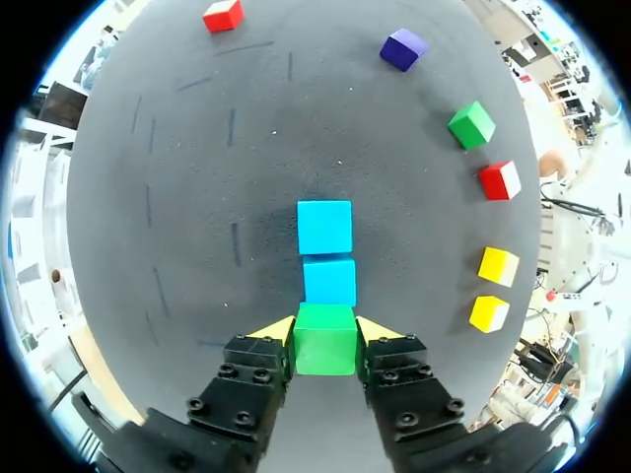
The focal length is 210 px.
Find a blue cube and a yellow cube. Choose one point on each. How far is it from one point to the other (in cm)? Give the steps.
Blue cube: pixel (325, 221), depth ≈ 11.4 cm
Yellow cube: pixel (498, 268), depth ≈ 13.9 cm
Difference across the image ≈ 16.2 cm
Depth difference = 13.9 − 11.4 = 2.5 cm
Distance = √(difference across the image² + depth difference²) = √(16.2² + 2.5²) = 16.4 cm
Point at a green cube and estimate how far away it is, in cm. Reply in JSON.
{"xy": [325, 329], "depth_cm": 8.8}
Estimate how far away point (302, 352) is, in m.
0.089
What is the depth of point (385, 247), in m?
0.151
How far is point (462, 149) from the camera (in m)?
0.148
